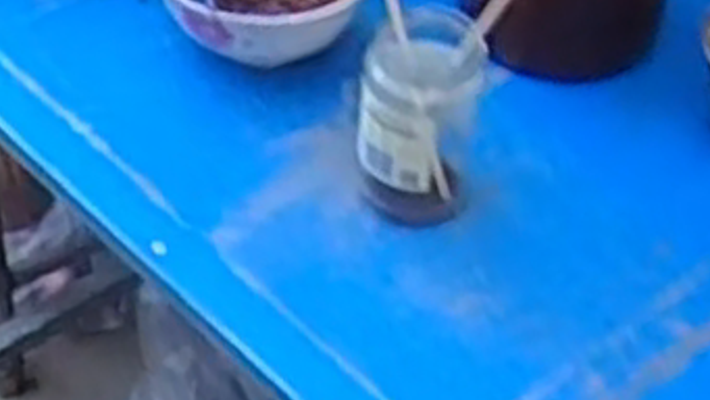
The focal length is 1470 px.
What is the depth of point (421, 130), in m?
0.822
